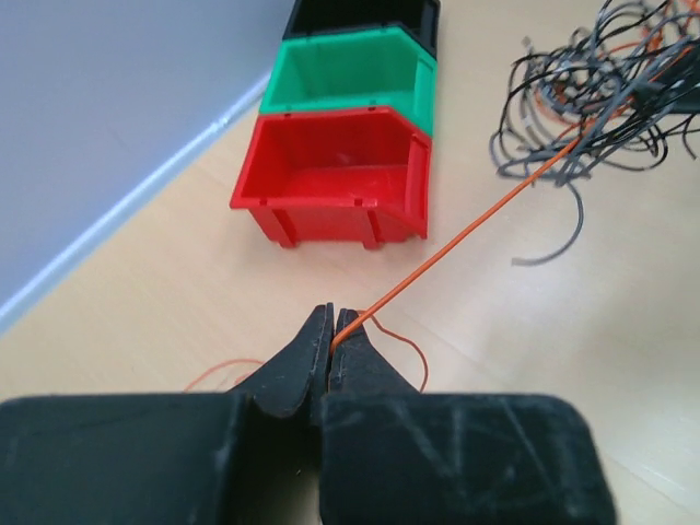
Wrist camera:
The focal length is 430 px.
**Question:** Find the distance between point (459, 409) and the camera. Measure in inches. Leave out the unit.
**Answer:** 1.3

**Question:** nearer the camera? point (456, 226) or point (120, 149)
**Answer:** point (456, 226)

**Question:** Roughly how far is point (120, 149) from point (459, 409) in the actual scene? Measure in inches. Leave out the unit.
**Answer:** 22.7

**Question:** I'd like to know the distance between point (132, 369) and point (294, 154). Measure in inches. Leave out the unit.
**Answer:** 11.2

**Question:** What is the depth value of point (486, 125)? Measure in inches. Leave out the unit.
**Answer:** 19.0

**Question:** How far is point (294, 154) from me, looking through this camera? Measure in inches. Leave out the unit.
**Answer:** 19.2

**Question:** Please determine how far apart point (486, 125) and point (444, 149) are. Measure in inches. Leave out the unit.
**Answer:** 2.2

